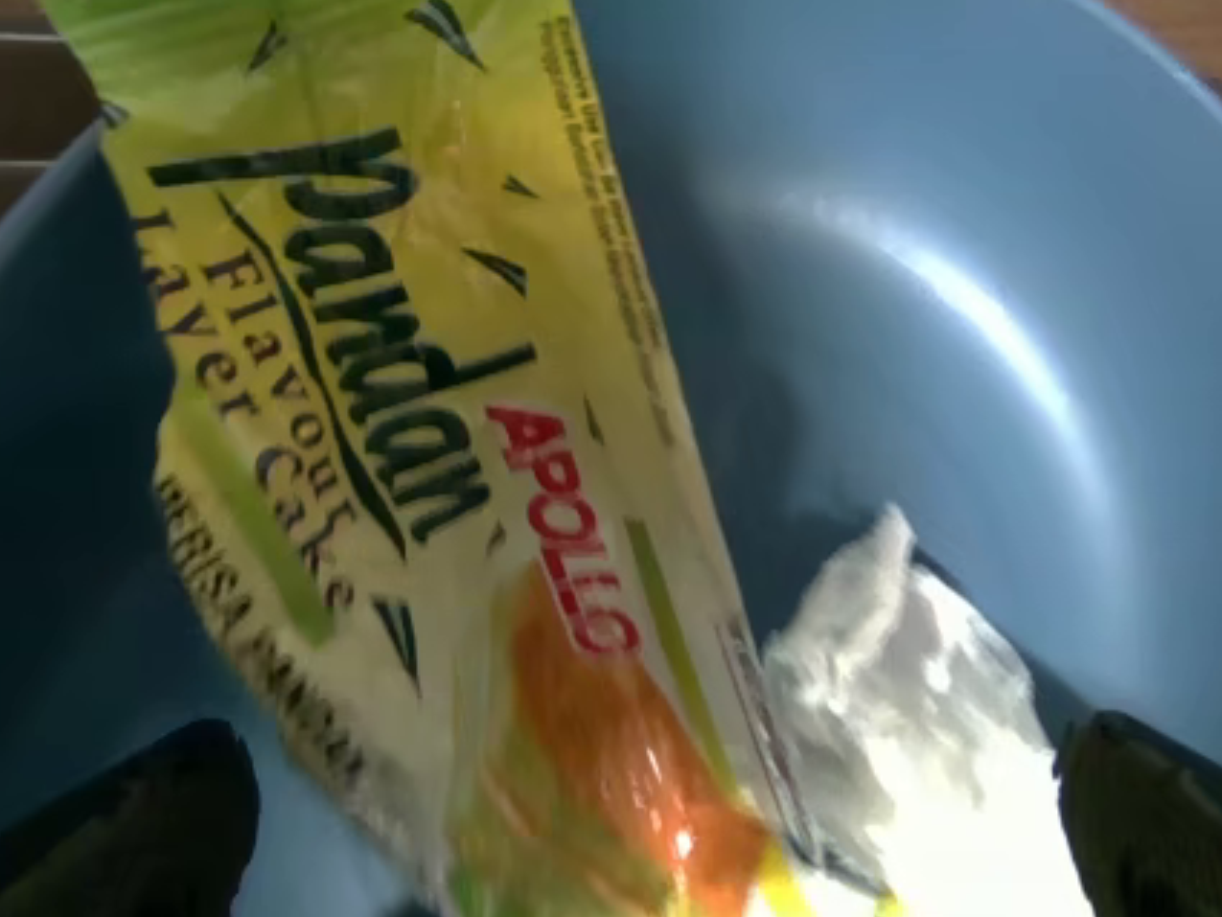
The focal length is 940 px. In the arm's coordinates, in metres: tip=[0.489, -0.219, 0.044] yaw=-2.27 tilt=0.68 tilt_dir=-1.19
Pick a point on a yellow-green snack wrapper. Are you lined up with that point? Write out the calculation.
Yellow-green snack wrapper: pixel (449, 553)
Going straight down, the gripper lands at: (639, 764)
Offset right in the image ≈ -0.022 m
Offset up in the image ≈ 0.021 m
Image right, in the arm's axes = (cos(yaw), sin(yaw)) = (cos(-2.27), sin(-2.27)) = (-0.644, -0.765)
Image up, in the arm's axes = (-sin(yaw), cos(yaw)) = (0.765, -0.644)
Move = offset right × image right + offset up × image up = -0.022 × (-0.644, -0.765) + 0.021 × (0.765, -0.644) = (0.030, 0.003) m
Target = tip + move = (0.489, -0.219) + (0.030, 0.003) = (0.519, -0.216) m
Distance to move = √(0.030² + 0.003²) = 0.030 m
Lined up (within 0.02 m)? 0.030 ≥ 0.02, so no
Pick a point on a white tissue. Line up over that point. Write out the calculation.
White tissue: pixel (895, 676)
Going straight down, the gripper lands at: (639, 764)
Offset right in the image ≈ 0.049 m
Offset up in the image ≈ 0.005 m
Image right, in the arm's axes = (cos(yaw), sin(yaw)) = (cos(-2.27), sin(-2.27)) = (-0.644, -0.765)
Image up, in the arm's axes = (-sin(yaw), cos(yaw)) = (0.765, -0.644)
Move = offset right × image right + offset up × image up = 0.049 × (-0.644, -0.765) + 0.005 × (0.765, -0.644) = (-0.028, -0.041) m
Target = tip + move = (0.489, -0.219) + (-0.028, -0.041) = (0.461, -0.260) m
Distance to move = √((-0.028)² + (-0.041)²) = 0.050 m
Lined up before the move (within 0.02 m)? 0.050 ≥ 0.02, so no
